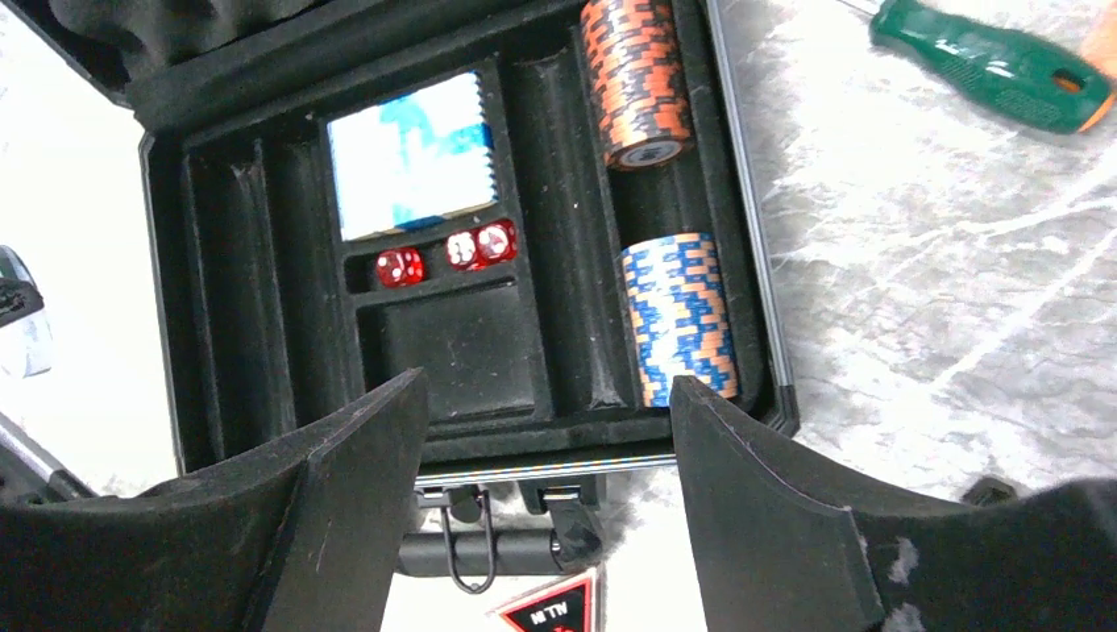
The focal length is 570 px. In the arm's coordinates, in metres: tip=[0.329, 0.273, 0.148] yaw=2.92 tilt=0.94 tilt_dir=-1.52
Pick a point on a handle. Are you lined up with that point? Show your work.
Handle: pixel (1010, 71)
Spot straight below the gripper: (635, 363)
Error right in the picture ~ 0.138 m
Error up in the picture ~ 0.110 m
Picture right, in the arm's axes = (cos(yaw), sin(yaw)) = (cos(2.92), sin(2.92)) = (-0.976, 0.220)
Picture up, in the arm's axes = (-sin(yaw), cos(yaw)) = (-0.220, -0.976)
Move = error right * picture right + error up * picture up = 0.138 * (-0.976, 0.220) + 0.110 * (-0.220, -0.976) = (-0.159, -0.077) m
Goal = tip + move = (0.329, 0.273) + (-0.159, -0.077) = (0.170, 0.196) m
Length of the move = sqrt((-0.159)**2 + (-0.077)**2) = 0.177 m
Lined up (within 0.02 m)? 0.177 >= 0.02, so no
